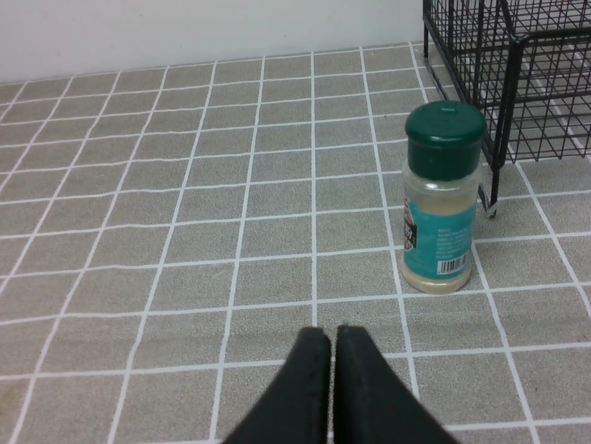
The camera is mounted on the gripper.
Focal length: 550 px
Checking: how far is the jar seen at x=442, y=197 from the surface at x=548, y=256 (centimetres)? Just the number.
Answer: 10.0
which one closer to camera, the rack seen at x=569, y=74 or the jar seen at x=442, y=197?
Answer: jar
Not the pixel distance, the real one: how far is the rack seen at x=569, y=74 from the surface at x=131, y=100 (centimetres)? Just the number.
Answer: 38.7
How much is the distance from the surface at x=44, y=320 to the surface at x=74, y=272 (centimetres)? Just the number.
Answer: 3.8
